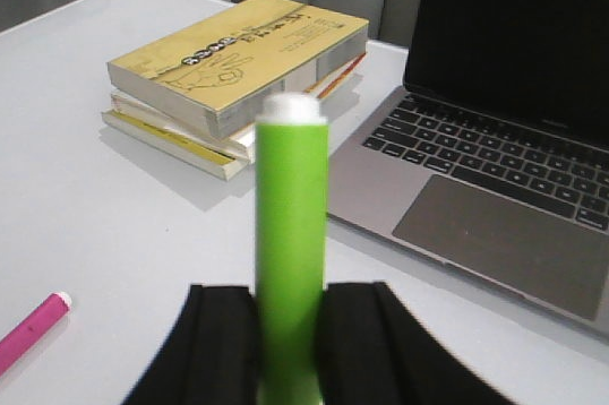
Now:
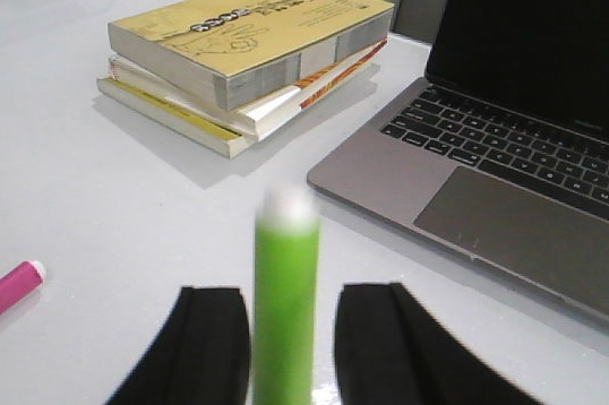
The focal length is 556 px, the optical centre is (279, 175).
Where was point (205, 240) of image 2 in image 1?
[207, 261]
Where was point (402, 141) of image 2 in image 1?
[381, 153]
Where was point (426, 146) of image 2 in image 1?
[403, 156]
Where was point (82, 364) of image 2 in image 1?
[108, 381]
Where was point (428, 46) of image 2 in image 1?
[406, 53]
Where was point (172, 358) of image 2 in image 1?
on the gripper
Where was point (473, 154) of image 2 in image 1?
[447, 161]
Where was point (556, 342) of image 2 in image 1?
[517, 334]
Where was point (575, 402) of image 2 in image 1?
[531, 387]
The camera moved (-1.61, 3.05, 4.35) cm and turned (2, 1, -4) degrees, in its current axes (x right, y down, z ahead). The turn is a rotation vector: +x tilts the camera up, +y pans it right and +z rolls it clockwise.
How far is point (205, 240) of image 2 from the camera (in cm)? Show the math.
Match in image 1: (207, 261)
Lens distortion: small
Without the rotation = (207, 261) rotated by (-2, -1, 4) degrees = (190, 276)
Shift in y = 276 - 240 = 36 px
Pixels from centre = 276 - 175 = 101 px
Depth = (focal length · move down - pixels from centre · move ahead) / shift = (556 · 3.05 - 101 · 4.35) / 36 = (1695.8 - 439.35) / 36 = 1256.45 / 36 = 34.9 cm
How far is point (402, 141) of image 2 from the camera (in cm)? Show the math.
Match in image 1: (381, 153)
Lens distortion: small
Without the rotation = (381, 153) rotated by (-2, -1, 4) degrees = (372, 179)
Shift in y = 179 - 141 = 38 px
Pixels from centre = 179 - 175 = 4 px
Depth = (focal length · move down - pixels from centre · move ahead) / shift = (556 · 3.05 - 4 · 4.35) / 38 = (1695.8 - 17.4) / 38 = 1678.4 / 38 = 44.2 cm
